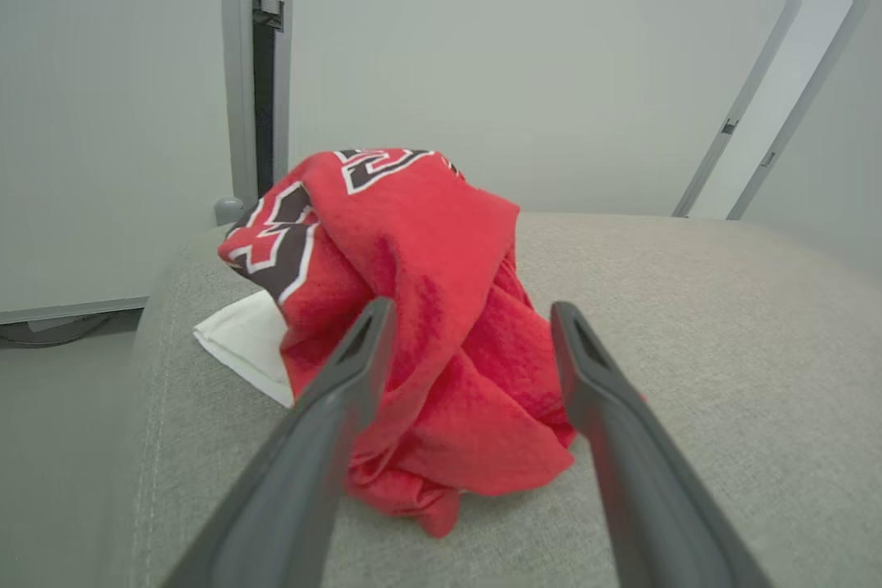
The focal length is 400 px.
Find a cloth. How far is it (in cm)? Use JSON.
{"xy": [375, 225], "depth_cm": 13.1}
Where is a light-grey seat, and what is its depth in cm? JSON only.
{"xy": [825, 398], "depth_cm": 27.5}
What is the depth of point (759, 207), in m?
1.057
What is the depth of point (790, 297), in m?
0.412
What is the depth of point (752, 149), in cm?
103.5
